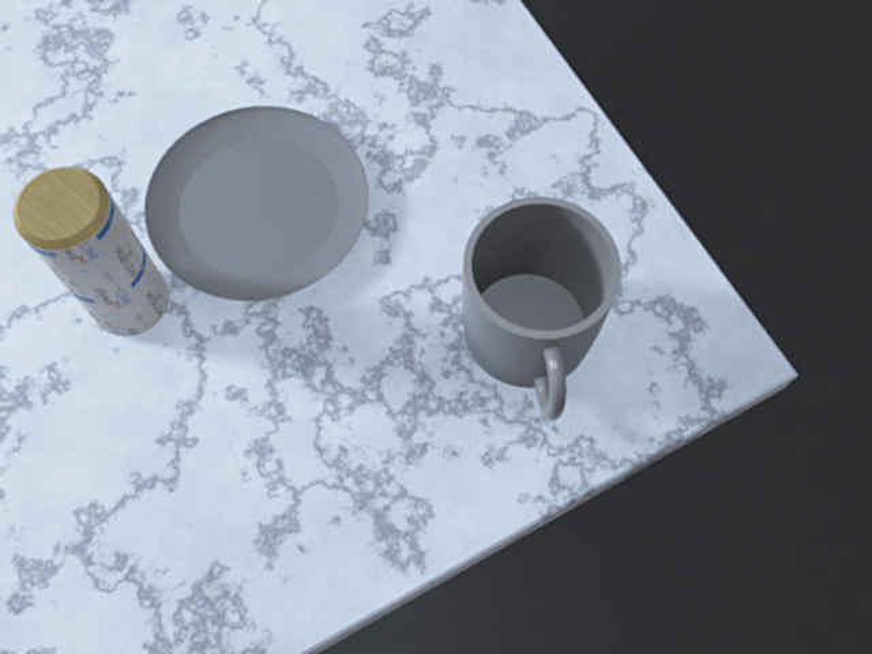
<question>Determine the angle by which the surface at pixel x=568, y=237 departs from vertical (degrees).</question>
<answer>1°</answer>
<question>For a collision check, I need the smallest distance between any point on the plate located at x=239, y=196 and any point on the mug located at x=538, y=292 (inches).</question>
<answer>3.4 in</answer>
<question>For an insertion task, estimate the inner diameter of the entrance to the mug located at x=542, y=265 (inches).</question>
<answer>3.2 in</answer>
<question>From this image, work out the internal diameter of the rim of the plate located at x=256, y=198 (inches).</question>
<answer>6.1 in</answer>
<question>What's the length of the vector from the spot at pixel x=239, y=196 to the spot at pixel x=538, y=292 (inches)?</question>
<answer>8.8 in</answer>
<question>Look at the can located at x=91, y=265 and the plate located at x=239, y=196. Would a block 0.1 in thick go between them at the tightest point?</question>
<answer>yes</answer>
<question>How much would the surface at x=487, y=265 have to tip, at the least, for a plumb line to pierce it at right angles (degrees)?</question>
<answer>88°</answer>
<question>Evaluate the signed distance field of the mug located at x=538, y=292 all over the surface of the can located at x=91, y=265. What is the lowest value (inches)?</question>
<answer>7.8 in</answer>
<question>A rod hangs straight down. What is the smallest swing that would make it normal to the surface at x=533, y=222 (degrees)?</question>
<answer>90°</answer>
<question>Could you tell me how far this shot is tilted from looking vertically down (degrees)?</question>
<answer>22°</answer>
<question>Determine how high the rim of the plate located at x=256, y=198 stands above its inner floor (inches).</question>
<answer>0.4 in</answer>
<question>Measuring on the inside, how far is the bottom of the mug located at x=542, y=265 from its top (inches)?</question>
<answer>3.6 in</answer>
